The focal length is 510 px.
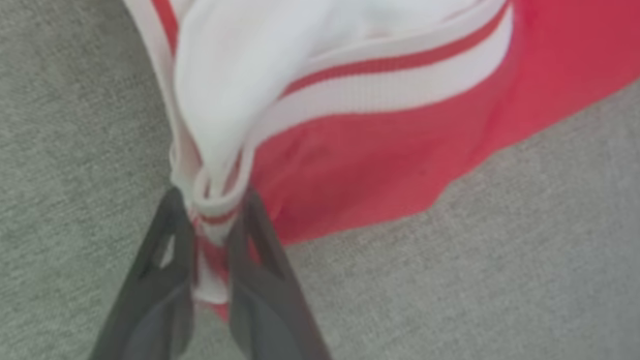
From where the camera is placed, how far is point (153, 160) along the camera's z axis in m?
0.122

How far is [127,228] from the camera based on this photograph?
12.2 centimetres

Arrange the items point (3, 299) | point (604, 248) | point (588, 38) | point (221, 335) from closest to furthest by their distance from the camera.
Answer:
1. point (3, 299)
2. point (221, 335)
3. point (588, 38)
4. point (604, 248)

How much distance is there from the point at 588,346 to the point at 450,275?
0.070 meters

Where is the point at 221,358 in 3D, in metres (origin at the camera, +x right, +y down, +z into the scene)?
(-0.027, 0.049, 0.138)

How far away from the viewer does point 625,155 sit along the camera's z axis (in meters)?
0.181

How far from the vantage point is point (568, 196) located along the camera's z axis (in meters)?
0.175

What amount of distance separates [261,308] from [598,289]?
0.510 feet

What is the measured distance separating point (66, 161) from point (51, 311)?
38 millimetres

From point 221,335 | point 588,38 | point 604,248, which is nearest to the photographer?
point 221,335

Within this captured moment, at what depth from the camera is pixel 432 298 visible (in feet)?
0.533

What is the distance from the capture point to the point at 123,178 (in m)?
0.120

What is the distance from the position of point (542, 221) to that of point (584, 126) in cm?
3.2

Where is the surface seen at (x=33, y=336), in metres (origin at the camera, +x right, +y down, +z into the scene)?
(-0.071, 0.039, 0.117)

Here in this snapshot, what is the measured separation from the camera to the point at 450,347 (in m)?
0.169

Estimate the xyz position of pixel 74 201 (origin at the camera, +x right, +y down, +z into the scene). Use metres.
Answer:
(-0.059, 0.005, 0.116)

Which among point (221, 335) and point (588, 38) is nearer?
point (221, 335)

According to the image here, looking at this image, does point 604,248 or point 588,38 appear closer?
point 588,38

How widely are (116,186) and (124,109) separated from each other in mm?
19

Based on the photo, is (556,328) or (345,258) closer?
(345,258)

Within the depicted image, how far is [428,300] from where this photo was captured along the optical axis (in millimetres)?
162

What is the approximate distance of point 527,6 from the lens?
14.9 cm

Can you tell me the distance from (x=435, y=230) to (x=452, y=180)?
1.5 cm
